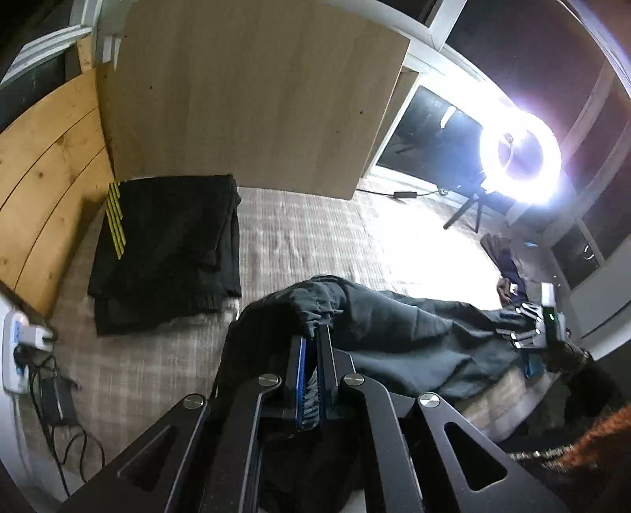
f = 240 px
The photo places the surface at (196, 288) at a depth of 26.9 centimeters.
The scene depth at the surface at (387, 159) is 64.4 centimeters.
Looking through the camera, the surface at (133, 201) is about 29.1 centimeters away.
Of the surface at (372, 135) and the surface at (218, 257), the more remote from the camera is the surface at (372, 135).
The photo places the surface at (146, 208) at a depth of 29.1 centimeters.
